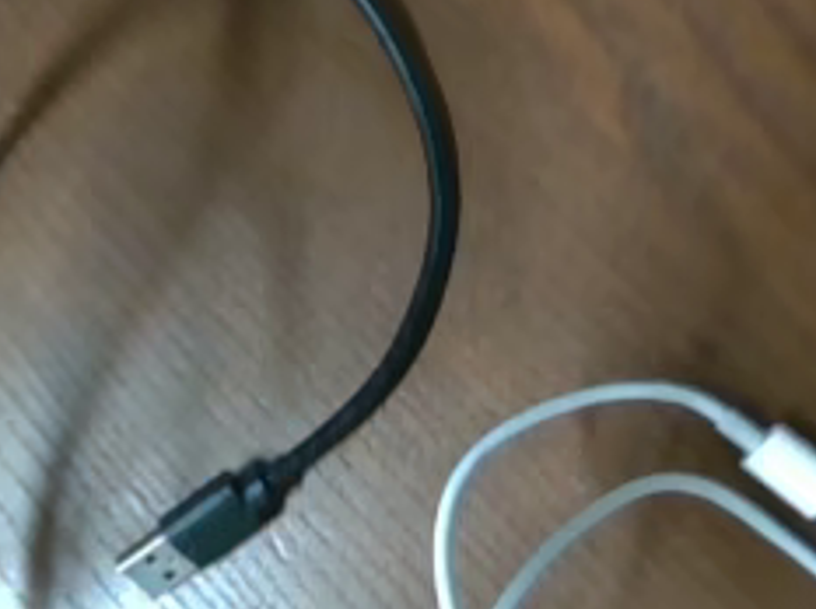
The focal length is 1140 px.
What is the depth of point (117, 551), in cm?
24.3
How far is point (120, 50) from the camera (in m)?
0.249
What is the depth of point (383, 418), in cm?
23.3
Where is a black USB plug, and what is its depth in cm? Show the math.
Position in the image: (218, 519)
Endpoints: (127, 578), (273, 481)
Span in the image = √((273 - 127)² + (578 - 481)²) = 175 px
Actual span ≈ 3.8 cm
Distance from the camera = focal length · actual span / span in the image = 1140 · 3.8 / 175 = 24.8 cm
